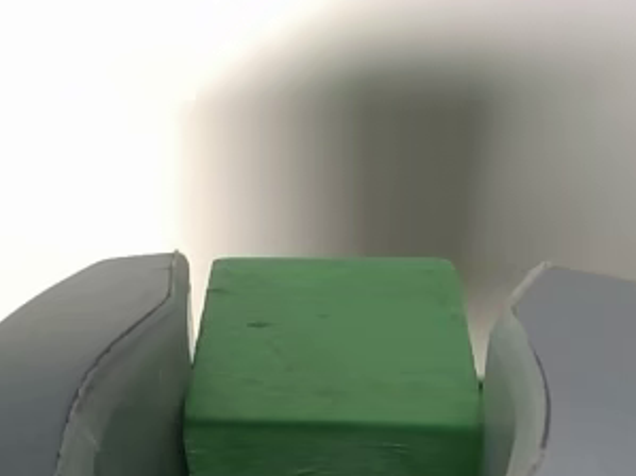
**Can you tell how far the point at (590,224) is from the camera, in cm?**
24.7 centimetres

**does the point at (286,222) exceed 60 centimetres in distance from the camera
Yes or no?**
no

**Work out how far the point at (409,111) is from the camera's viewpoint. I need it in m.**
0.226 metres

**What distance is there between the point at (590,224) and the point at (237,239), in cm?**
9.9 centimetres

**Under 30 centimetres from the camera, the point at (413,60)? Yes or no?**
yes

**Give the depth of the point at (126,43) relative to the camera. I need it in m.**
0.213 metres

